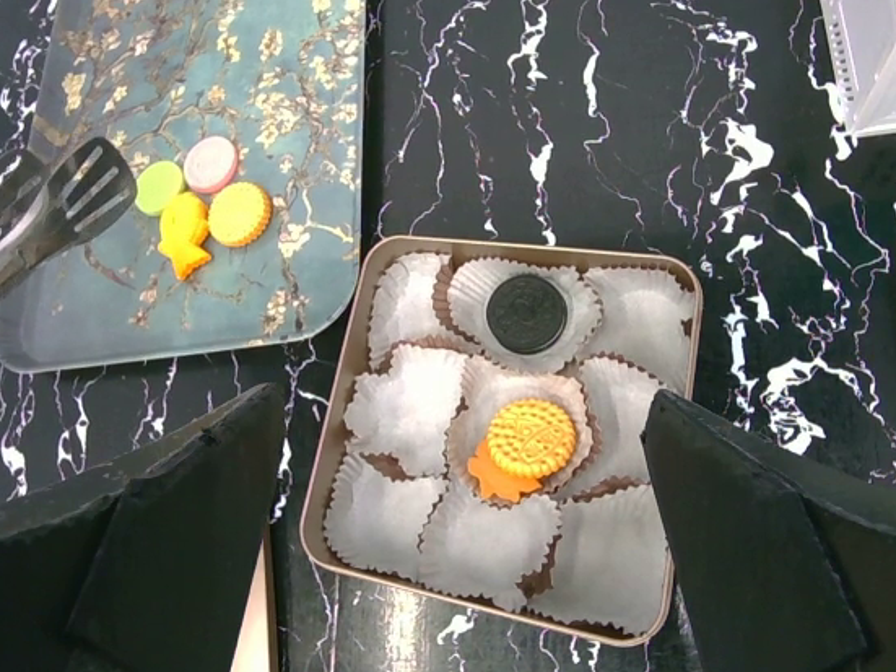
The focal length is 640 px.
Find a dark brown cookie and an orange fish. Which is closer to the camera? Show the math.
Dark brown cookie: at (526, 313), depth ~ 37.2 cm
Orange fish: at (182, 236), depth ~ 45.3 cm
Compare the depths: 37.2 < 45.3
Closer: dark brown cookie
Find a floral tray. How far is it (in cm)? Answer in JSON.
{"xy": [135, 72], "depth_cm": 53.9}
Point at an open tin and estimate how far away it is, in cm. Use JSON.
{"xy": [343, 415], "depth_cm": 36.0}
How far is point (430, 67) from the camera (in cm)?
46.4
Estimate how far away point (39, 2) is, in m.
0.618
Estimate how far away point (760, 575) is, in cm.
9.0
